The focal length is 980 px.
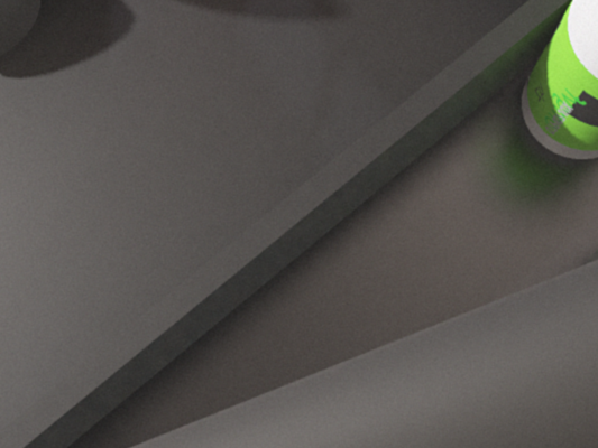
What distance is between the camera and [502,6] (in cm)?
55.2

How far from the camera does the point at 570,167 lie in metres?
0.53

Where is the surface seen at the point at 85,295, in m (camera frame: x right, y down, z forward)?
(-0.112, 0.038, 0.515)

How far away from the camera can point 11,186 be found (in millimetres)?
529

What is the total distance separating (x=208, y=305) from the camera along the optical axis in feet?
1.51

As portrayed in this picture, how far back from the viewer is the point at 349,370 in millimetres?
260

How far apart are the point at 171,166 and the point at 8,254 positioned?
0.324 feet

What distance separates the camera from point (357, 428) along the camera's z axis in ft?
0.80

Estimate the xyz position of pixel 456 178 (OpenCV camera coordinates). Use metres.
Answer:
(0.085, -0.025, 0.532)

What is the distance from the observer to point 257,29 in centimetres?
55.0

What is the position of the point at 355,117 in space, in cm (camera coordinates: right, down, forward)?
(3.1, -5.9, 53.7)

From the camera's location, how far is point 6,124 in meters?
0.54

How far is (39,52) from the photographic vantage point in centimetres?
54.8
